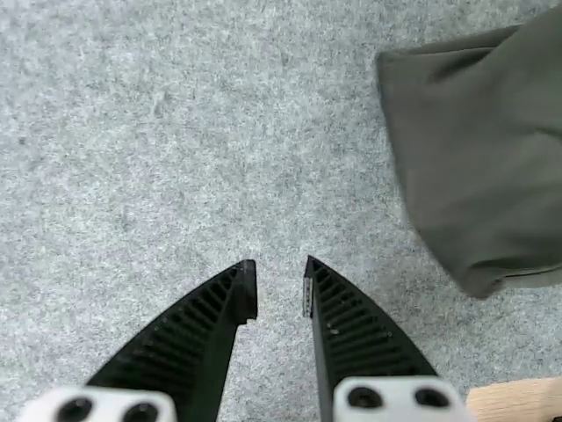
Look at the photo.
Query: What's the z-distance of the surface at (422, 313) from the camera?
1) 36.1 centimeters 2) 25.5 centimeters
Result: 2) 25.5 centimeters
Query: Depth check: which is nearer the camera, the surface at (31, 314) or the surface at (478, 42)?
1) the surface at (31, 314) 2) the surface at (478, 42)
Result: 2) the surface at (478, 42)
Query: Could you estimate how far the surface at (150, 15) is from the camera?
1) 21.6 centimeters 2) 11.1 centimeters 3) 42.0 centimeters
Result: 1) 21.6 centimeters
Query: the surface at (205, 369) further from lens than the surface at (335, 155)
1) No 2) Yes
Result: 1) No
